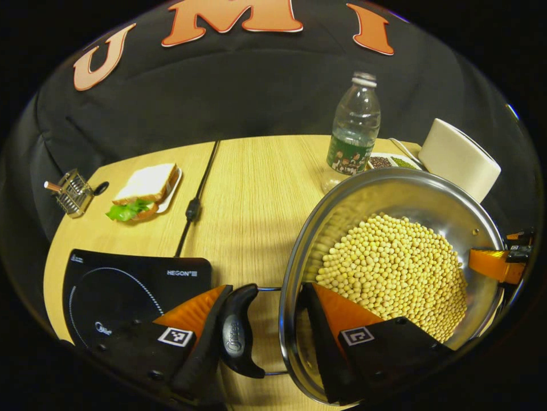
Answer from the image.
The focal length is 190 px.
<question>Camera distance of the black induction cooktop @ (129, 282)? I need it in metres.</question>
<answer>It's roughly 0.131m from the lens.</answer>
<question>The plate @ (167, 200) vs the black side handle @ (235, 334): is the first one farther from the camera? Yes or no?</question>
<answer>Yes.</answer>
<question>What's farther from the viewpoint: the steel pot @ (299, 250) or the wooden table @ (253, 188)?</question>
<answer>The wooden table lies farther out.</answer>
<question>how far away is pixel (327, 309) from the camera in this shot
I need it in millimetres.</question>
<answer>Approximately 94mm.</answer>
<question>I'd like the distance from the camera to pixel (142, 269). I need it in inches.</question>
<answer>The camera is 5.7in from pixel (142, 269).</answer>
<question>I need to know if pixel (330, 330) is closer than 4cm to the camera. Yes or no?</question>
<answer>No.</answer>
